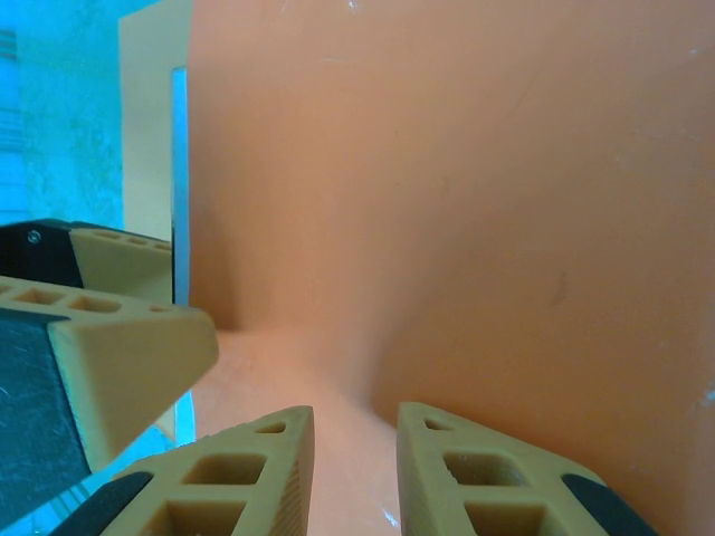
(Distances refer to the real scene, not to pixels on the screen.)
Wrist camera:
- straight-line distance the spot at pixel (225, 388) to the spot at pixel (474, 322): 8.8 cm
- depth reading for the spot at pixel (488, 481): 7.4 cm
- depth to the spot at pixel (183, 258): 14.6 cm
- the spot at pixel (365, 444) camera distance: 10.3 cm
- far object the spot at pixel (474, 322) vs the spot at pixel (225, 388): the spot at pixel (225, 388)
- line length the spot at pixel (680, 460) to the spot at pixel (522, 438): 2.3 cm
- distance camera to the spot at pixel (680, 460): 6.4 cm
